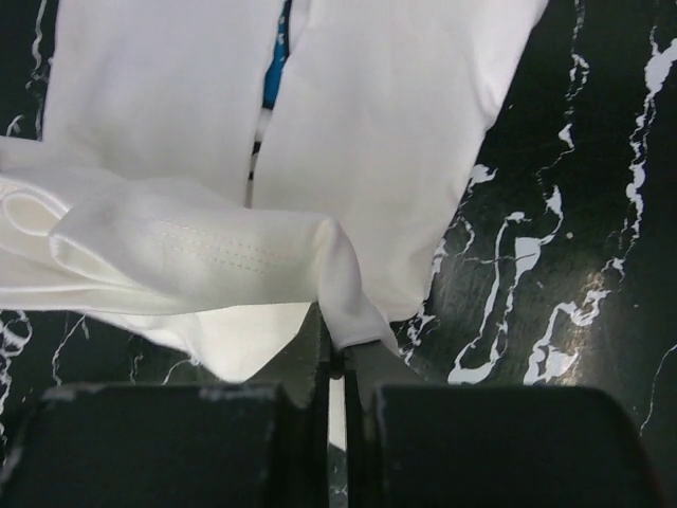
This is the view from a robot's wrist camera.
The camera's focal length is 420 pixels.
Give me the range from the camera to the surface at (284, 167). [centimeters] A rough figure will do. 22 cm.
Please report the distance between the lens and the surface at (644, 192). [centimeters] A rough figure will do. 21 cm.
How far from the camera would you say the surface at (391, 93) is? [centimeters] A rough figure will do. 21 cm.
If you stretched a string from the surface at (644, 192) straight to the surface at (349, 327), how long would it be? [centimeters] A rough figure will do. 18 cm.
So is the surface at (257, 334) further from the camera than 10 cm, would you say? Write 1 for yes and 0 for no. 1
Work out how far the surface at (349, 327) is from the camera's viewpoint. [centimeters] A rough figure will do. 11 cm.
